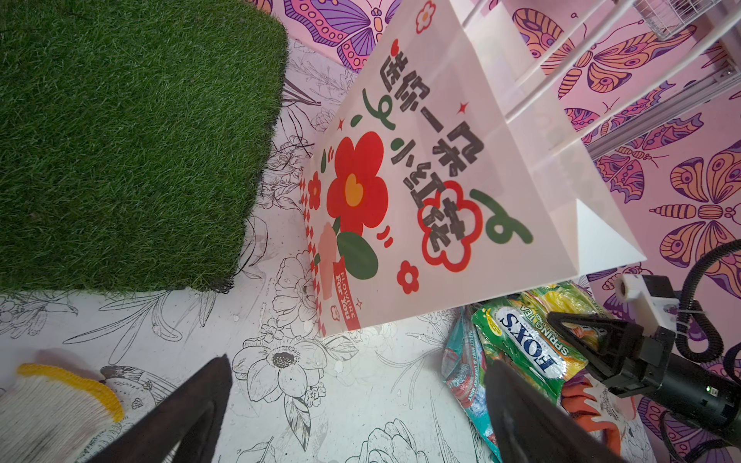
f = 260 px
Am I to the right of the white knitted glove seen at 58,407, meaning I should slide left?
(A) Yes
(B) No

(A)

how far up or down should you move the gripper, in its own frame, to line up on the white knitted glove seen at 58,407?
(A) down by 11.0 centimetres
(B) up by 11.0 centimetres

(A)

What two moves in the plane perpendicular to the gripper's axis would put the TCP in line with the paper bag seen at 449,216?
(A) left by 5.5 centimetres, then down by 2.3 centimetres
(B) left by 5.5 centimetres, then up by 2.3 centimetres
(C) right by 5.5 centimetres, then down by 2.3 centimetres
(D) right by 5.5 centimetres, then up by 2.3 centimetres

(D)

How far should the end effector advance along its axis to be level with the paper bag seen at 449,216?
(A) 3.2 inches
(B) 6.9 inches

(A)

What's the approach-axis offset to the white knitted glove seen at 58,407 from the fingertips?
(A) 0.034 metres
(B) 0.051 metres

(B)

